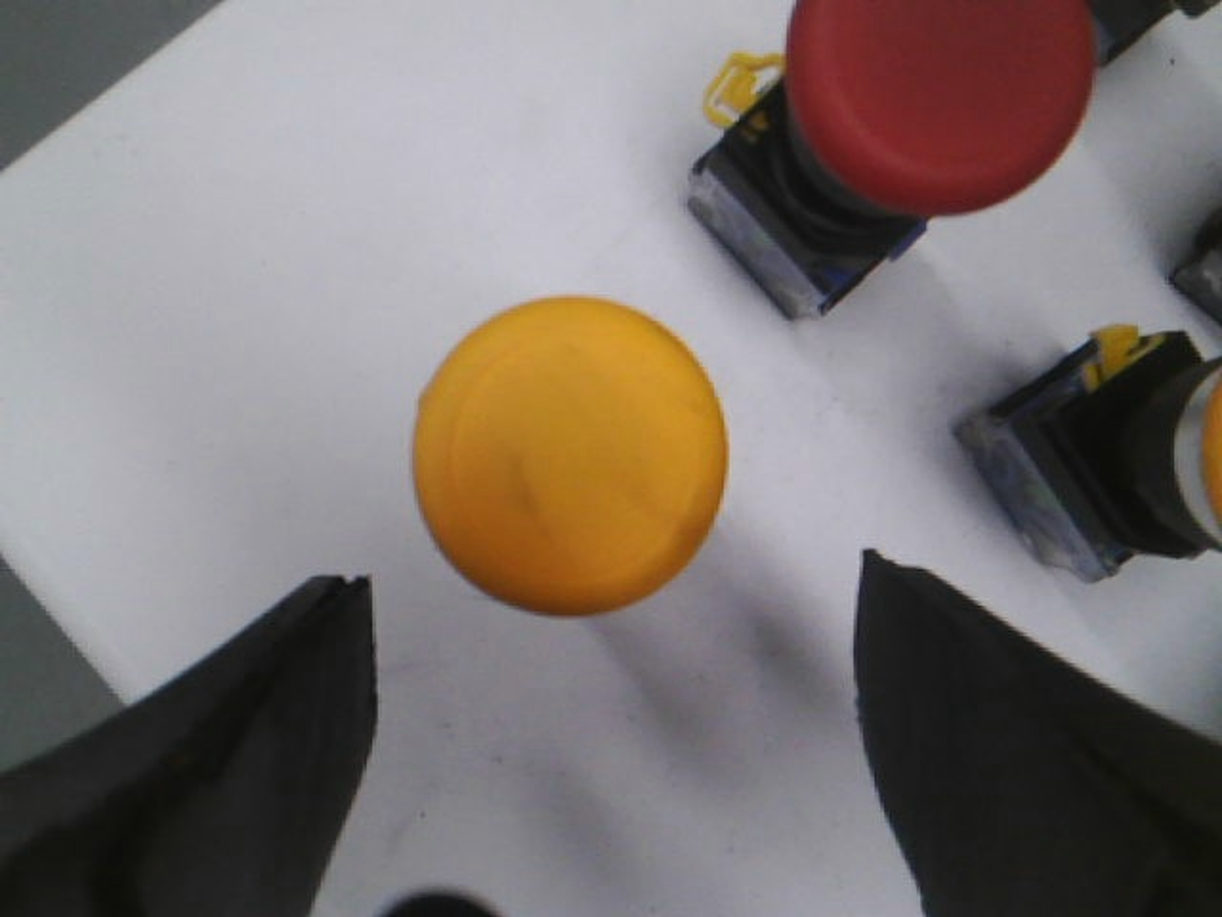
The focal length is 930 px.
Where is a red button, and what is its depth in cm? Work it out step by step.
Position in the image: (936, 104)
Edge pixels: (791, 107), (1083, 107)
Apparent span = 1083 − 791 = 292 px
Physical span ≈ 3.6 cm
Depth = focal length × physical span / apparent span = 930 × 3.6 / 292 = 11.5 cm
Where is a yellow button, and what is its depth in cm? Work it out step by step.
Position in the image: (569, 430)
Edge pixels: (570, 298), (570, 614)
Apparent span = 614 − 298 = 316 px
Physical span ≈ 3.8 cm
Depth = focal length × physical span / apparent span = 930 × 3.8 / 316 = 11.2 cm
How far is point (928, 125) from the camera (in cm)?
11.4
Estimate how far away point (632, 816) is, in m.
0.182
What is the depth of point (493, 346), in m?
0.111
